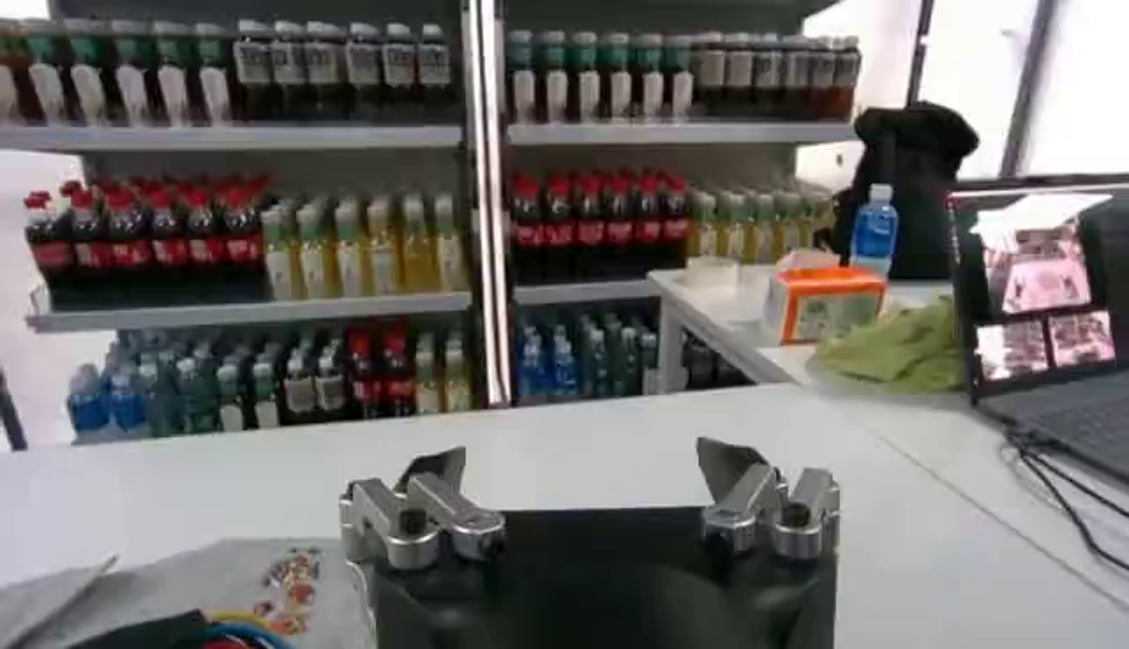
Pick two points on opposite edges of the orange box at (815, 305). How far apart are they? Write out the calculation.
Physical size: about 15.6 cm
Opposite edges: (766, 305), (881, 305)
Size in the image = 881 - 766 = 115 px
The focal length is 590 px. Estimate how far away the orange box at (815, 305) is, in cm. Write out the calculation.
Depth = focal length * physical size / size in the image = 590 * 15.6 / 115 = 80.0 cm
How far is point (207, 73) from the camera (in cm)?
114.0
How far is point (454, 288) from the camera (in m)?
1.331
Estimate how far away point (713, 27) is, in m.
1.611
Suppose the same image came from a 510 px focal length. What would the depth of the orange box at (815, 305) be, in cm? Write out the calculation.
Depth = focal length * physical size / size in the image = 510 * 15.6 / 115 = 69.2 cm
